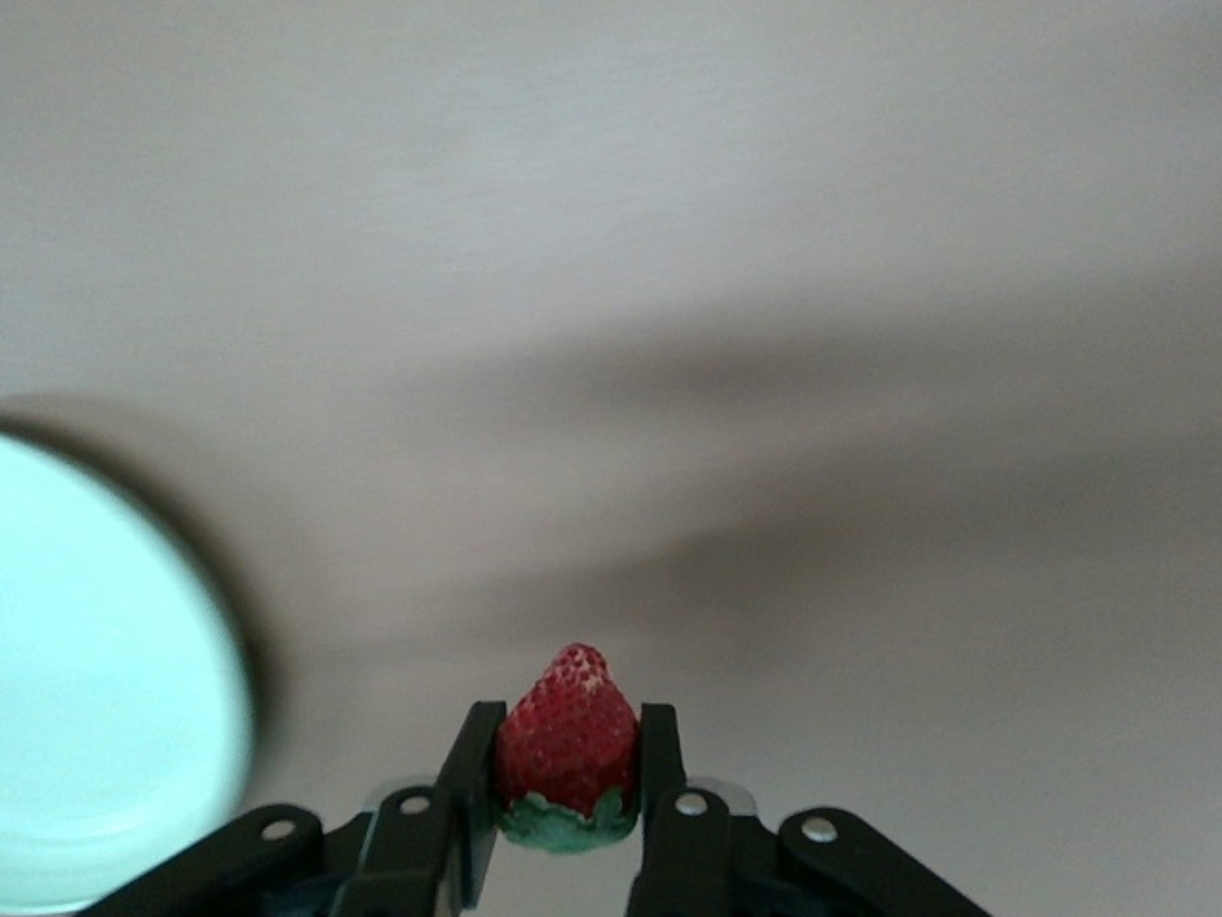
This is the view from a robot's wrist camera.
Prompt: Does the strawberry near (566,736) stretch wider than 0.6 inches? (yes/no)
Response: yes

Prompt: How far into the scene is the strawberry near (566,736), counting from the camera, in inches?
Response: The depth is 5 inches.

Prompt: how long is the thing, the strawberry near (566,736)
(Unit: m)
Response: It measures roughly 0.04 metres.

